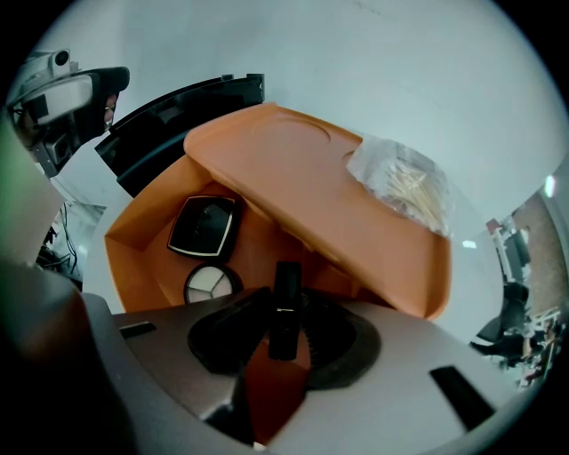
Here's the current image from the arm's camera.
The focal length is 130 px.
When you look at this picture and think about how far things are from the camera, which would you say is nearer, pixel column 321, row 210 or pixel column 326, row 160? Pixel column 321, row 210.
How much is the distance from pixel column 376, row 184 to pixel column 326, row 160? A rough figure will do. 44mm.
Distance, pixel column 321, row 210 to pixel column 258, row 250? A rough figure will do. 75mm.
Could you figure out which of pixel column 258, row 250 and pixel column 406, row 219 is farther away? Pixel column 258, row 250.
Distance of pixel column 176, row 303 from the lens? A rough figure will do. 96mm.
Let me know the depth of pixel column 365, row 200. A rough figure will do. 84mm.
